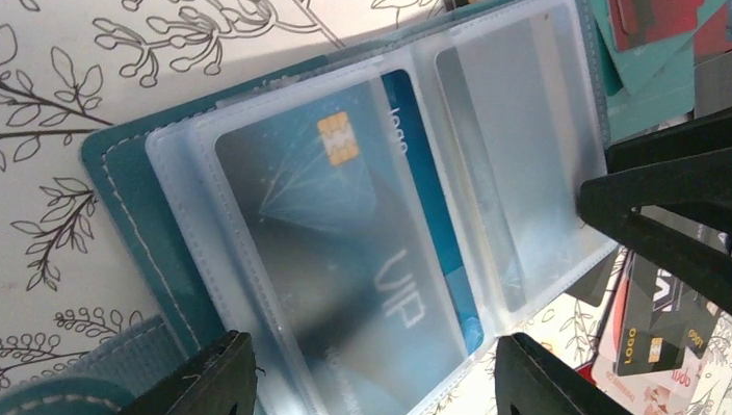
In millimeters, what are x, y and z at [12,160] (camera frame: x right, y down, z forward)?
(-68, -9, 86)

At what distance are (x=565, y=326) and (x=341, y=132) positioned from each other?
124 millimetres

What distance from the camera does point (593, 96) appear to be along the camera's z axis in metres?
0.155

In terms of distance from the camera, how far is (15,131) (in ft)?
0.282

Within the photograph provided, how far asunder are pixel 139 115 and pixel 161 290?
0.038 meters

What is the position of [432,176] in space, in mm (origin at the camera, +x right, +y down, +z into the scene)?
(18, -8, 120)

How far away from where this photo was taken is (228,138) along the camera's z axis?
0.300 ft

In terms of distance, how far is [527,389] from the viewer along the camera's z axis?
0.077 meters

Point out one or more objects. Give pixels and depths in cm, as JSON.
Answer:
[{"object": "card holder", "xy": [515, 143], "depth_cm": 13.4}]

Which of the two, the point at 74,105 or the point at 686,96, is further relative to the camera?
the point at 686,96

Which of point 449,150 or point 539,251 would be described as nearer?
point 449,150

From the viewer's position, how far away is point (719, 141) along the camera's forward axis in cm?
14.3

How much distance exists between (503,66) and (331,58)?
0.168ft

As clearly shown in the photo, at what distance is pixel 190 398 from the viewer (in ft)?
0.216

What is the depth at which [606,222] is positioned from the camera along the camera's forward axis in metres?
0.148

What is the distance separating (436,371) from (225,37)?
0.103m

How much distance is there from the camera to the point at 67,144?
0.296ft

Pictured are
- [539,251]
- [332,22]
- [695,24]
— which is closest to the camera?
[332,22]
